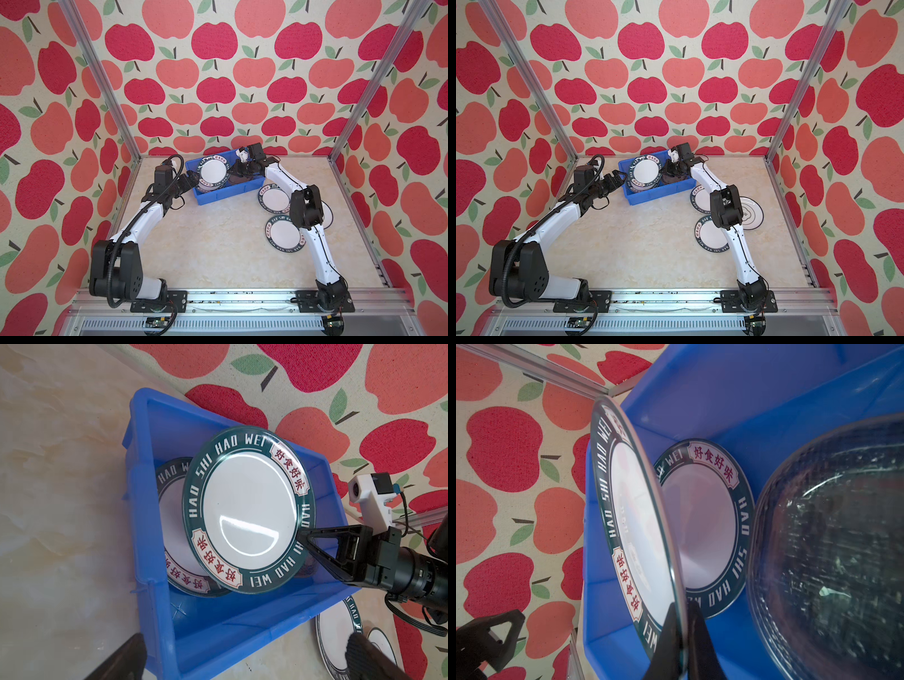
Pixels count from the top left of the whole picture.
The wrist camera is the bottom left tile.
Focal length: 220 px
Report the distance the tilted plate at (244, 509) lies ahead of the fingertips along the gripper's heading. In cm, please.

18.2

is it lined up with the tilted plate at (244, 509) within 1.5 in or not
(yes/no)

Yes

